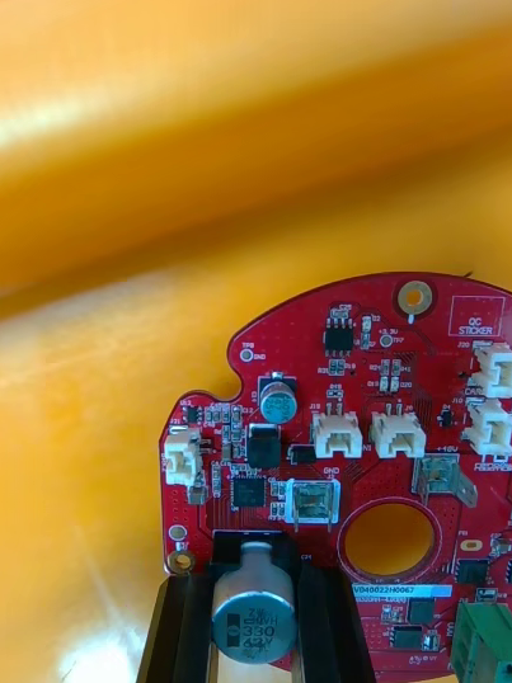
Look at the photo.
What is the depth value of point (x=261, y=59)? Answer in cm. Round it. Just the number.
10

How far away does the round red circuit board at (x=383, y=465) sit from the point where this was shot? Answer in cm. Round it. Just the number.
10

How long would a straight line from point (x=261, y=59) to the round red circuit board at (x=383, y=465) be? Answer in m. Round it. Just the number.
0.09

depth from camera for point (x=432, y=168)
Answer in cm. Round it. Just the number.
11

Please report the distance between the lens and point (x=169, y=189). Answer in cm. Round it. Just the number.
11

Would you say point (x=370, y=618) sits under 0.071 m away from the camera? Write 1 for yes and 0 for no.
0

